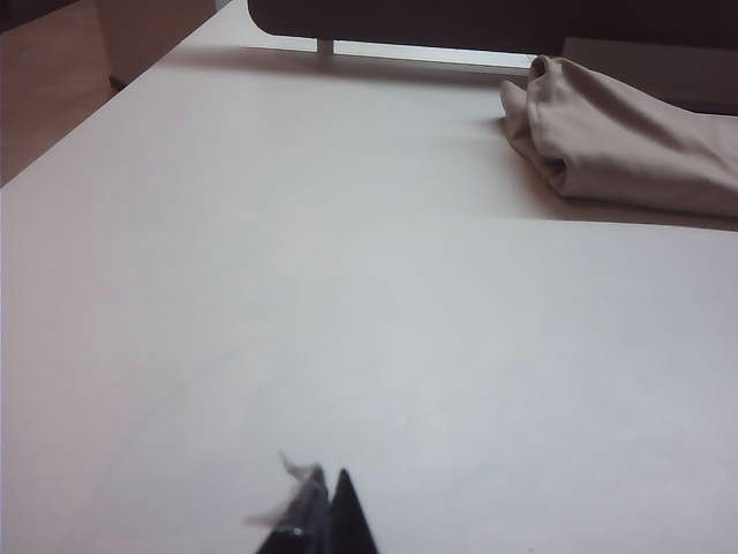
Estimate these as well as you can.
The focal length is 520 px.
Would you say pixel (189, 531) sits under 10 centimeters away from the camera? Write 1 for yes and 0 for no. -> 0
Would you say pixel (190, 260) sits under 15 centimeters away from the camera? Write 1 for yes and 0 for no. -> 0
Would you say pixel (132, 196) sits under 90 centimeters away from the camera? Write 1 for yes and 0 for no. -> 1
